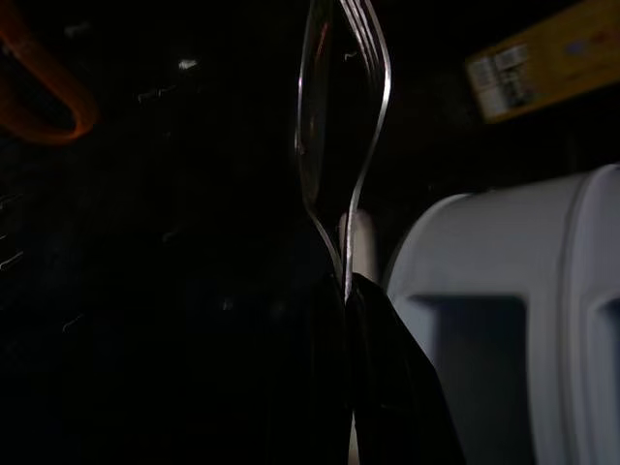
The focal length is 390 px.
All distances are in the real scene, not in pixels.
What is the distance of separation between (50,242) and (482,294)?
0.596ft

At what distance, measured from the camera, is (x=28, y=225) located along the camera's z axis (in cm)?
13.4

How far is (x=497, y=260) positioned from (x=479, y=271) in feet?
0.03

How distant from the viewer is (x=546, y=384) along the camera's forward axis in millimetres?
148

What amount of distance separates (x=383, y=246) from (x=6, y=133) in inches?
7.86

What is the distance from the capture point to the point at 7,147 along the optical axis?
13.3 cm

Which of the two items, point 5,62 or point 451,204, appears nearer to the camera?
point 5,62

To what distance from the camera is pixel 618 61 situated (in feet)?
0.91

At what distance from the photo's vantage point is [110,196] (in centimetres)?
15.2

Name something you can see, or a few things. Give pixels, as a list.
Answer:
- fork [387, 81]

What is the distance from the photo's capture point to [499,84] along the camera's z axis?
0.33 meters

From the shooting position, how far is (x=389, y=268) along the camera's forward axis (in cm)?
22.7

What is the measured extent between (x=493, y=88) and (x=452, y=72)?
3.7cm

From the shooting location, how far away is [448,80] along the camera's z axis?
1.103 ft

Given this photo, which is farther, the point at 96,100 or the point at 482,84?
the point at 482,84

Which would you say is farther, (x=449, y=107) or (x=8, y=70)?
(x=449, y=107)

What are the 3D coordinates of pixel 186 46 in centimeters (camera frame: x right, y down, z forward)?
(-5.8, -8.3, 18.3)

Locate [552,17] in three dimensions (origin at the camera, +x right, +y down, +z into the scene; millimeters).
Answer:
(178, -151, 286)
